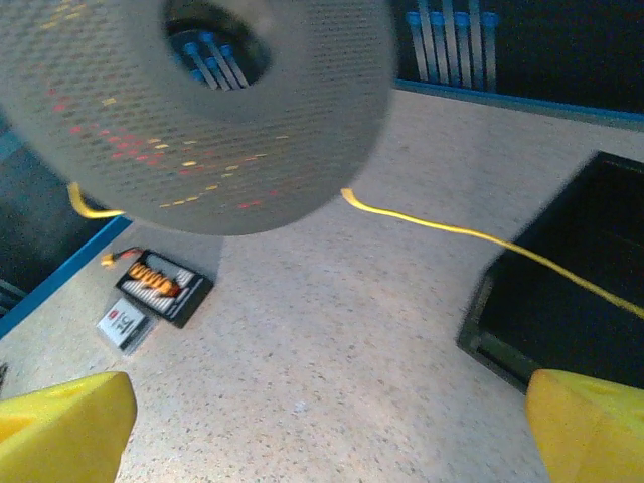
Centering the tool tip on the black tray located at column 530, row 321 calls for a sideways translation of 16.7 cm right.
In my own camera frame, to point at the round white perforated spool I have to go up.
The distance from the fingertips to the black box located at column 175, row 307 is 40.8 cm.
The axial distance from the jaws to the round white perforated spool is 10.4 cm.
With respect to the fingers, the round white perforated spool is located on the left.
